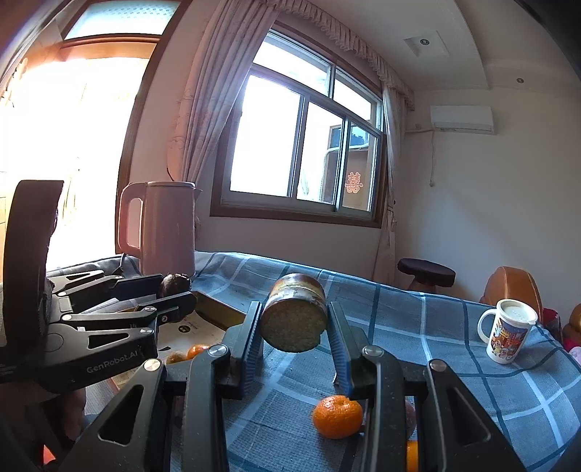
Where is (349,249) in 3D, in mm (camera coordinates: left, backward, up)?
(-537, -2076, 8)

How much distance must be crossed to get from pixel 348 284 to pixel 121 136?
125.0 cm

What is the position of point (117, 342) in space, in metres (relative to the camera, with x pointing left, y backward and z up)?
(0.089, -0.080, -0.047)

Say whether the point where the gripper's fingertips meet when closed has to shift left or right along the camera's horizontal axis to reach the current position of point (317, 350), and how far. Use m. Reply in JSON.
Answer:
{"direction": "right", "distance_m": 0.035}

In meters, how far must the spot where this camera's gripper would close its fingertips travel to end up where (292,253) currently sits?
1.516

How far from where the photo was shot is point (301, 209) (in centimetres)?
167.8

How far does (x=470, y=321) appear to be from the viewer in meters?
0.332

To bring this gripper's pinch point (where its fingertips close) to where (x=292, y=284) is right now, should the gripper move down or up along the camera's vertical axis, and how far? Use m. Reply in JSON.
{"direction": "up", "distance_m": 0.018}

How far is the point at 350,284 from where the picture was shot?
45.3 cm

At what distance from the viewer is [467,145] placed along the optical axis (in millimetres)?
1674

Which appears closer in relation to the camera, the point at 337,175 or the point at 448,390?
the point at 448,390

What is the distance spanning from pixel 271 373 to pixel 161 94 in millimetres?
1312

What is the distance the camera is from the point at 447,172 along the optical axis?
1.924m

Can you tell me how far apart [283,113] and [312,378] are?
166.0 cm

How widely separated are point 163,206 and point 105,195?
0.833 metres

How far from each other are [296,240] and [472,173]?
6.628 feet

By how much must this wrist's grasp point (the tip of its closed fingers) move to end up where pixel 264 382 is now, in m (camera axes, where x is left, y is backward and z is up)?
(0.033, -0.091, -0.114)

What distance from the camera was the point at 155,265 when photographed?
1.381 ft

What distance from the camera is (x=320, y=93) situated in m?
1.497

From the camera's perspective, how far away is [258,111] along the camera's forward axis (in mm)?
1291

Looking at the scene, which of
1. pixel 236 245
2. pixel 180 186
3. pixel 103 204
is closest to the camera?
pixel 180 186

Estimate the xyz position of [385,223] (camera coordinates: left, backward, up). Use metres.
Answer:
(-1.021, -2.315, 0.299)

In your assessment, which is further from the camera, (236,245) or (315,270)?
(236,245)

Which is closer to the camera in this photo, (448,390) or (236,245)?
(448,390)

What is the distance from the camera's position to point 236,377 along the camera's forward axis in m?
0.069

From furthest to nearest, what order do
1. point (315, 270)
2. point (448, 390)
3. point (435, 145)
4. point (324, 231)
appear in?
point (435, 145) → point (324, 231) → point (315, 270) → point (448, 390)

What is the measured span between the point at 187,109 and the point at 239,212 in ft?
2.237
